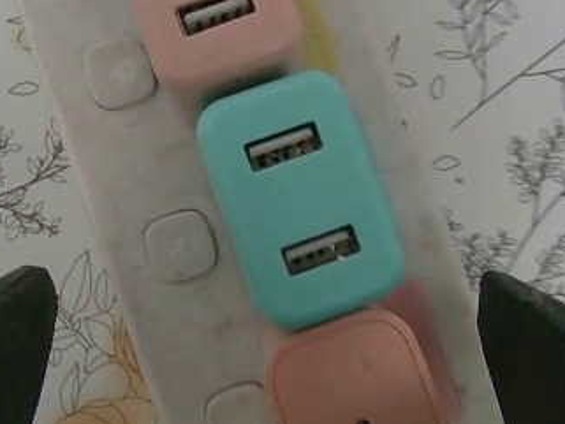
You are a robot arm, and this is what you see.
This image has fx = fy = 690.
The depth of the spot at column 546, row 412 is 0.11 meters.
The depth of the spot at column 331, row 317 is 0.11 meters.
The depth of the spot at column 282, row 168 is 0.11 meters.
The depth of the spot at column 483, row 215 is 0.19 meters.
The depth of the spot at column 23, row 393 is 0.13 meters.
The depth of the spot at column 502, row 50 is 0.19 meters.
